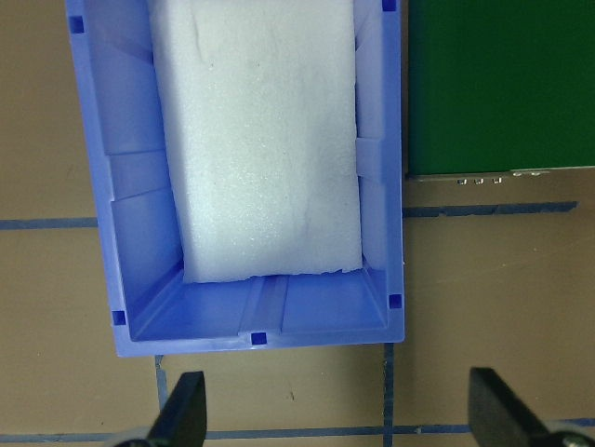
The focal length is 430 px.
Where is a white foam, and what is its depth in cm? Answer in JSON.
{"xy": [257, 74], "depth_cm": 37.2}
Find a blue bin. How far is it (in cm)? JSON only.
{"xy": [162, 316], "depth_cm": 34.8}
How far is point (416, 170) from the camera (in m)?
0.355
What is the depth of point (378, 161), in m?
0.299
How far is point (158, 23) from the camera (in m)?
0.364
